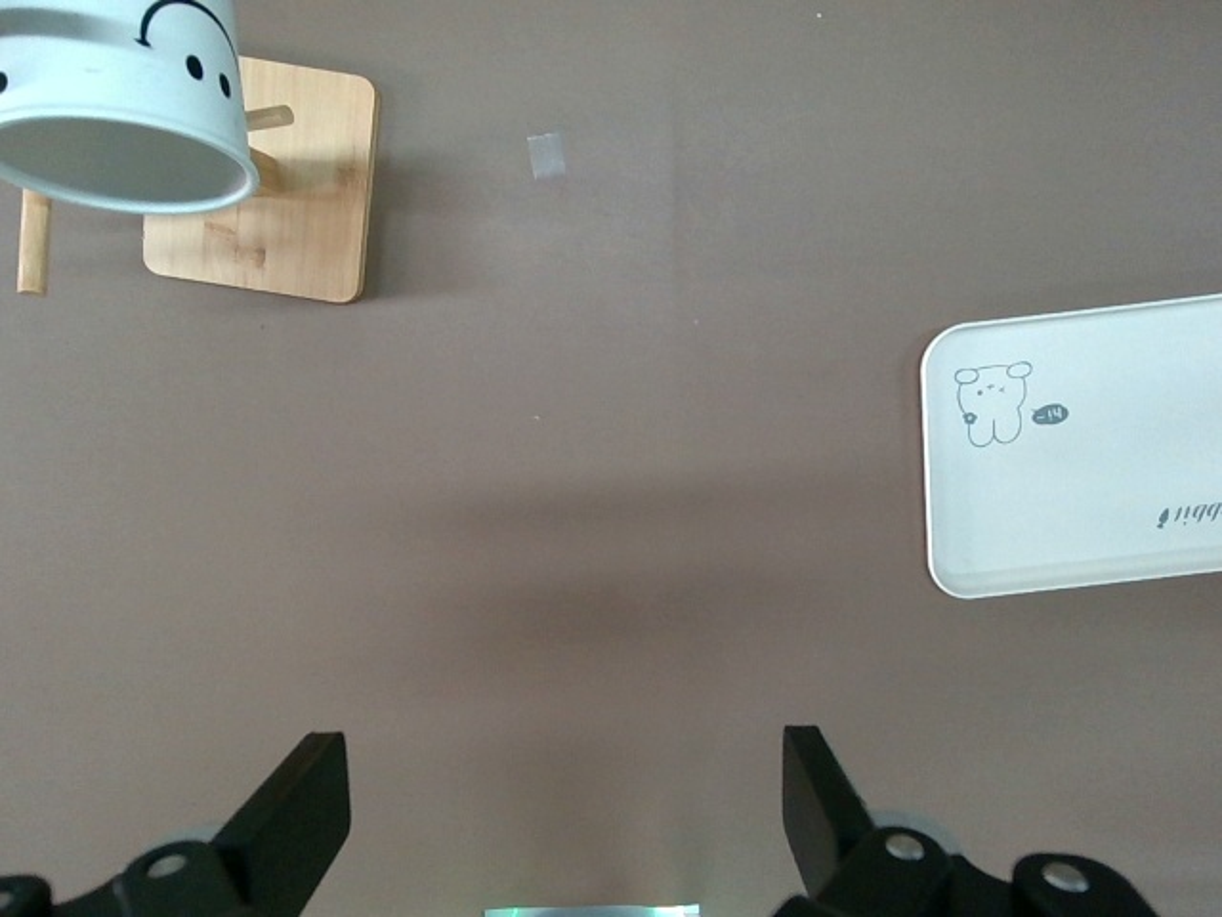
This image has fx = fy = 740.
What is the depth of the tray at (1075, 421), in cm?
59.8
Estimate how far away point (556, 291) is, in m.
0.557
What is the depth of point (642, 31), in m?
0.523
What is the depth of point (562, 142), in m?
0.538
